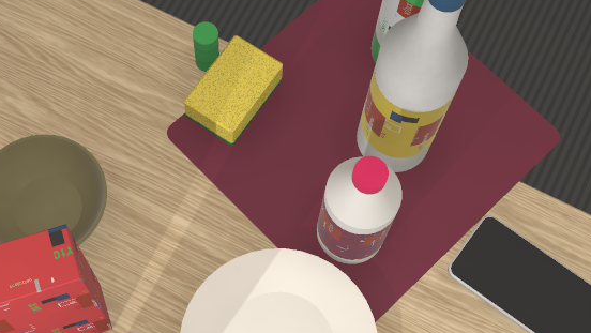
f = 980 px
Operator: Can you estimate how far the sponge at (233, 90) is from the cylinder at (206, 45)?
Robot: Roughly 2.1 inches.
Operator: Can you estimate how far the surface at (235, 27) is from the bowl at (40, 190)?
Robot: Roughly 46.6 inches.
Operator: Can you estimate how far the surface at (420, 116) is from the surface at (12, 163)?
Robot: Roughly 15.9 inches.
Operator: Can you estimate how far the surface at (367, 171) is from the surface at (240, 82)?
Robot: Roughly 8.7 inches.
